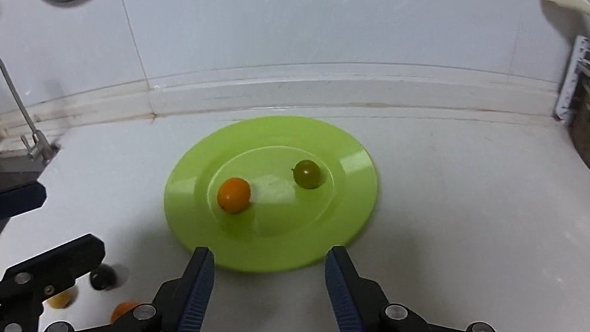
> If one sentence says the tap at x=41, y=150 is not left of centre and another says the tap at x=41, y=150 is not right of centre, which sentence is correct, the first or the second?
The second
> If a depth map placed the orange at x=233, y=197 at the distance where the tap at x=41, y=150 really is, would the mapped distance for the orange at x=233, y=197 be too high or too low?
Too high
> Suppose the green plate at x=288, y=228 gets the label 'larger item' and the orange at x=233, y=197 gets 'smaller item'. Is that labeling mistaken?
No
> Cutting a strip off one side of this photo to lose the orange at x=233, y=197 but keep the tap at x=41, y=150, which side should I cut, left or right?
Right
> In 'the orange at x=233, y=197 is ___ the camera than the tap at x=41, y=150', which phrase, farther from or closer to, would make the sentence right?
Closer to
